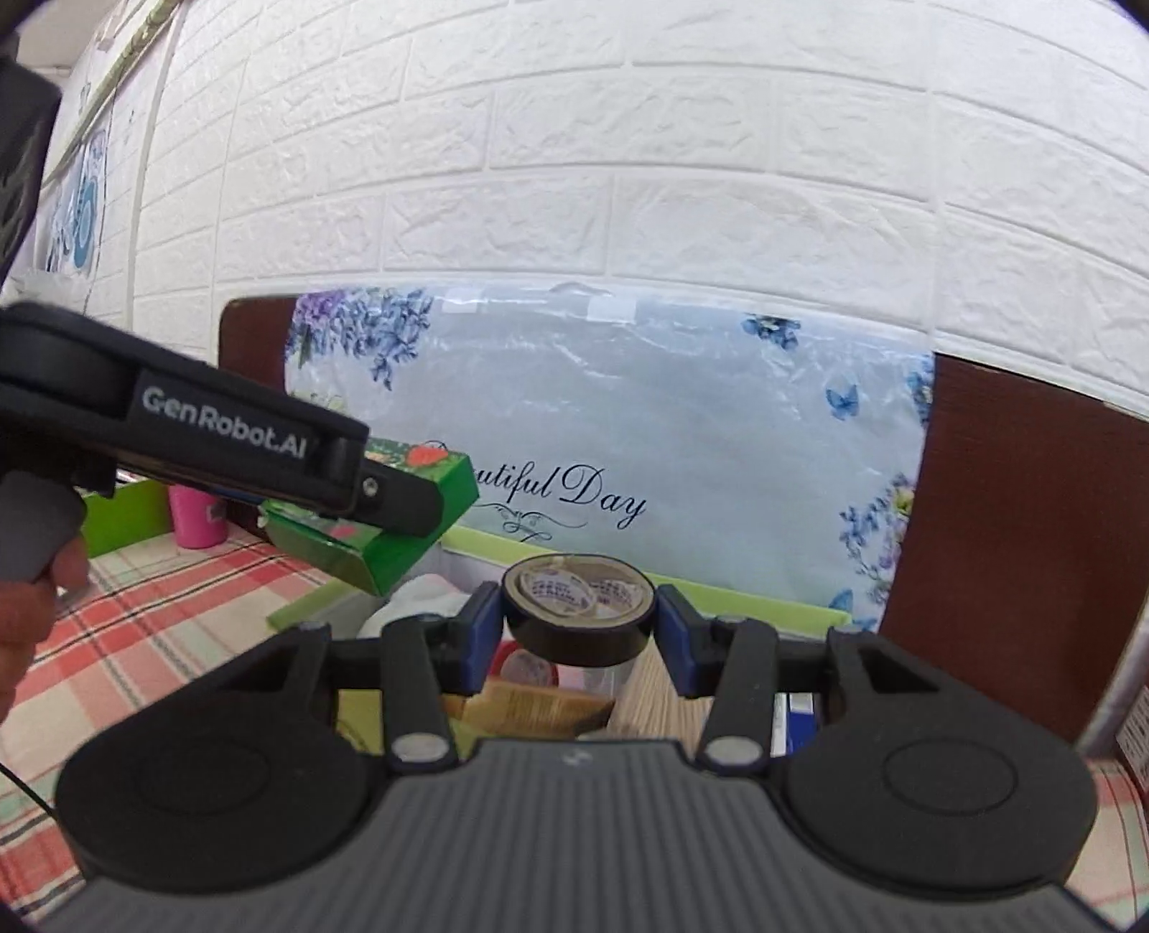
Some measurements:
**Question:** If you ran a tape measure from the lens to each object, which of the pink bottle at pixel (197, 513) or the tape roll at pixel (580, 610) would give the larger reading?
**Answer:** the pink bottle

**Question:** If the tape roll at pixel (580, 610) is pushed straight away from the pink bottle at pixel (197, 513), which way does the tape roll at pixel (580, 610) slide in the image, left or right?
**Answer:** right

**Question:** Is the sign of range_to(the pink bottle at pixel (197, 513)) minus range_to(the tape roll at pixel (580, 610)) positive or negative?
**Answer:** positive

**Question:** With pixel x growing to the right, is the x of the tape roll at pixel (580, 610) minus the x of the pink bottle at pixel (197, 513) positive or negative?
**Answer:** positive

